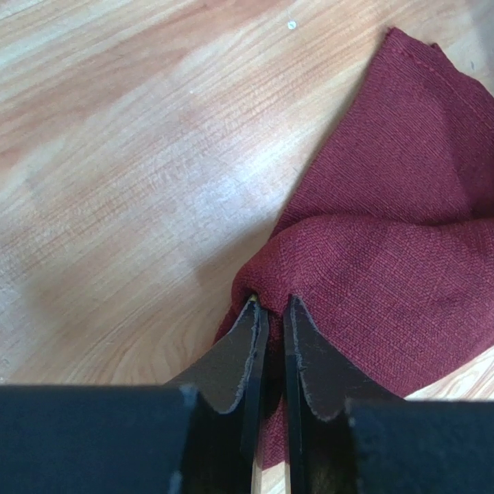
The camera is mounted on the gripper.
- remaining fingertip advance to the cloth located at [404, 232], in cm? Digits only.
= 3.2
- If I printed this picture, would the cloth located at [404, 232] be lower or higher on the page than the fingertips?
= higher
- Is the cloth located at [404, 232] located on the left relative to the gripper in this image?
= no
